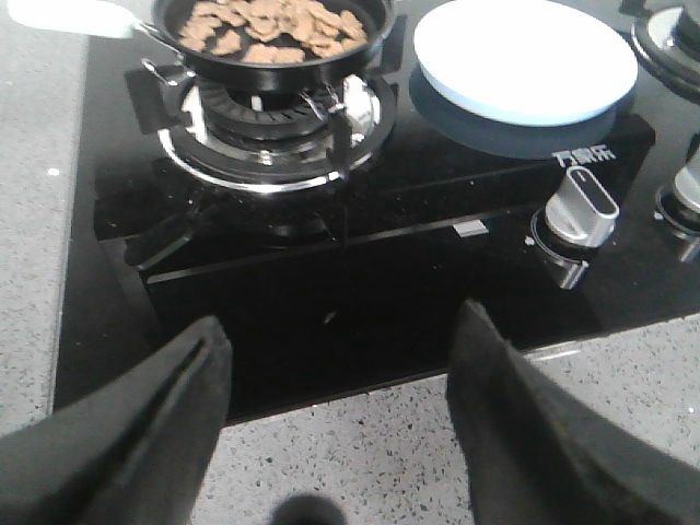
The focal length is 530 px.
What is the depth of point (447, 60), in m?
0.463
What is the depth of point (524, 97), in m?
0.437
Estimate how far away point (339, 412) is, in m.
0.273
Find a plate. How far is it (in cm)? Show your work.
Position in the image: (526, 62)
Edge pixels: (420, 62), (637, 62)
Span in the image = 637 - 420 = 217 px
True span ≈ 18.0 cm
Depth = focal length * true span / span in the image = 530 * 18.0 / 217 = 44.0 cm
